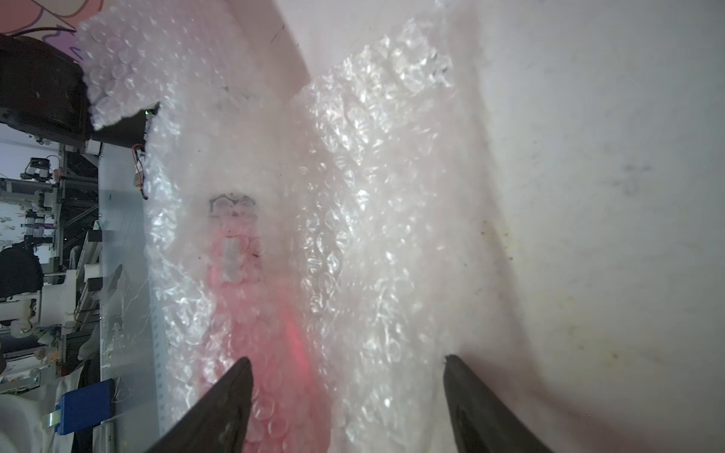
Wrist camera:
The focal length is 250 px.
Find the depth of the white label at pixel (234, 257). Roughly 0.134 m.
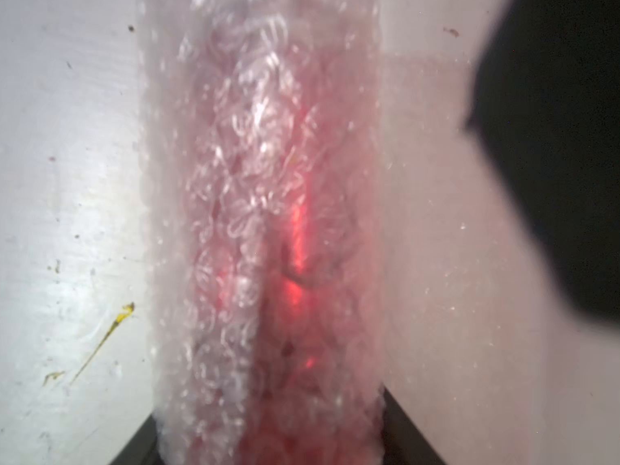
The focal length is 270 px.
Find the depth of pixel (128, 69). Roughly 0.100 m.
